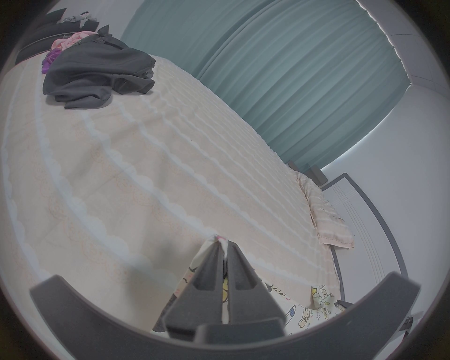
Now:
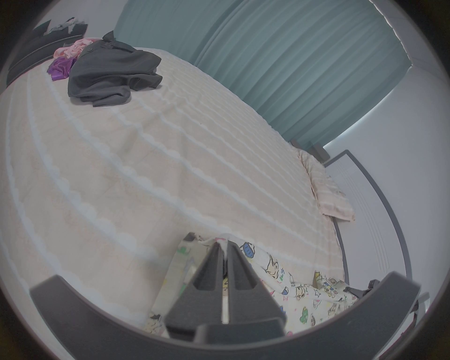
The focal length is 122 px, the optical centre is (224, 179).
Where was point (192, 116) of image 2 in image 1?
[182, 130]
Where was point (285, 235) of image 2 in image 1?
[285, 281]
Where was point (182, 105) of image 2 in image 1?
[173, 116]
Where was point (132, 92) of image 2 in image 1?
[115, 95]
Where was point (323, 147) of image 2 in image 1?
[321, 169]
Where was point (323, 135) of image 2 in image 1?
[321, 157]
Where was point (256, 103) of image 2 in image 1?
[256, 122]
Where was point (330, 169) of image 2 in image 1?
[328, 193]
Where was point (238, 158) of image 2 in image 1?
[234, 187]
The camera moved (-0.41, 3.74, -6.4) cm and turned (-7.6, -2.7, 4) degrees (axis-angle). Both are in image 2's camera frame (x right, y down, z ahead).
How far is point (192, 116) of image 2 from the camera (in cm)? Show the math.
Same point in image 1: (182, 130)
Lens distortion: too large to triangulate
Estimated depth ≈ 31.3 cm
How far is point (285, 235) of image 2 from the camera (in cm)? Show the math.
Same point in image 1: (285, 281)
Lens distortion: too large to triangulate
Estimated depth ≈ 27.8 cm
